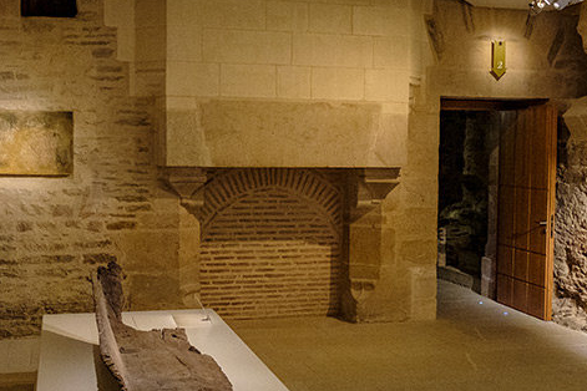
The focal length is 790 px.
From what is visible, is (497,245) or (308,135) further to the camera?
(497,245)

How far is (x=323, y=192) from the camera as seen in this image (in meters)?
7.32

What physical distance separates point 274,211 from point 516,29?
2.81m

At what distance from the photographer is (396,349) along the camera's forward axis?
6.18 m

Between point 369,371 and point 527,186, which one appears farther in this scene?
point 527,186

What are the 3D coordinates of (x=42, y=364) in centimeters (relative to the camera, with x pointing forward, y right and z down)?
(342, -107, 73)

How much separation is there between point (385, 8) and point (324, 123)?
1.13 metres

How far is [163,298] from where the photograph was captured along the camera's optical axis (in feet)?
21.8

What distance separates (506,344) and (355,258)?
5.10 ft

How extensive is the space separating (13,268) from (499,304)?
184 inches

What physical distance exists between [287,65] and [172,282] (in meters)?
2.05

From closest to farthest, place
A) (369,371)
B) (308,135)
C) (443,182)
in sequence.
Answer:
(369,371)
(308,135)
(443,182)

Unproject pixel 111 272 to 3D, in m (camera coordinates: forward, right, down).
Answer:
(4.03, -0.92, 0.39)

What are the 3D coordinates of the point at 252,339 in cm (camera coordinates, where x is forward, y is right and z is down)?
(654, -34, 119)

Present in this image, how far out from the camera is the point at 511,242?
7.77 m

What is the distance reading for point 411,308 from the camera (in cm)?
719

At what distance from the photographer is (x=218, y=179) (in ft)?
23.1

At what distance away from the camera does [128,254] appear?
6.61 metres

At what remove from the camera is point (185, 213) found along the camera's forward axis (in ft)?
21.9

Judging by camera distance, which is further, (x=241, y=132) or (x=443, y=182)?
(x=443, y=182)

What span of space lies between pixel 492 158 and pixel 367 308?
250 cm

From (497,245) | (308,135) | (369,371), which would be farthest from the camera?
(497,245)

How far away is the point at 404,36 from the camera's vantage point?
22.2ft
